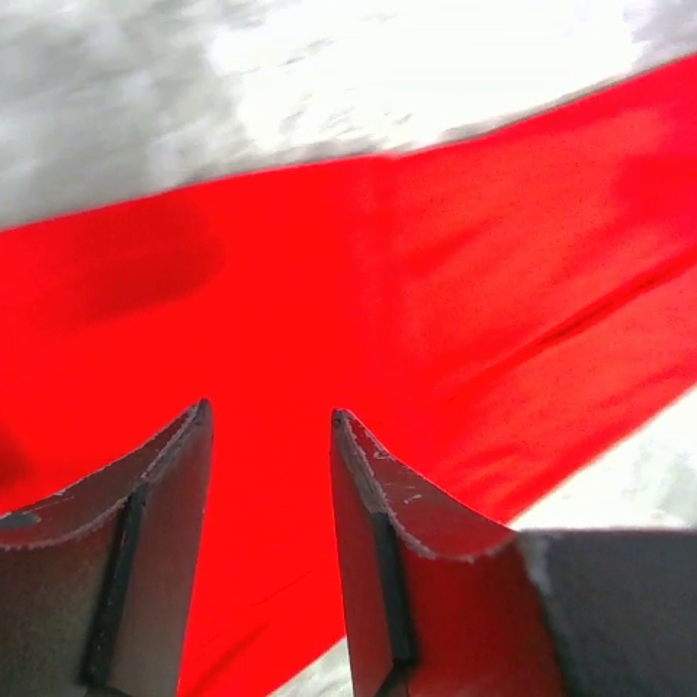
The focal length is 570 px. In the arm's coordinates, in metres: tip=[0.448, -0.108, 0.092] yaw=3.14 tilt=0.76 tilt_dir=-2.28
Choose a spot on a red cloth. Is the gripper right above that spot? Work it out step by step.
Red cloth: pixel (506, 296)
Spot straight below the gripper: (173, 343)
Gap right in the image ≈ 0.176 m
Gap up in the image ≈ -0.003 m
Image right, in the arm's axes = (cos(yaw), sin(yaw)) = (cos(3.14), sin(3.14)) = (-1.000, 0.002)
Image up, in the arm's axes = (-sin(yaw), cos(yaw)) = (-0.002, -1.000)
Move = gap right × image right + gap up × image up = 0.176 × (-1.000, 0.002) + (-0.003) × (-0.002, -1.000) = (-0.176, 0.003) m
Target = tip + move = (0.448, -0.108) + (-0.176, 0.003) = (0.272, -0.105) m
Distance to move = √((-0.176)² + 0.003²) = 0.176 m
Lined up (within 0.02 m)? 0.176 ≥ 0.02, so no
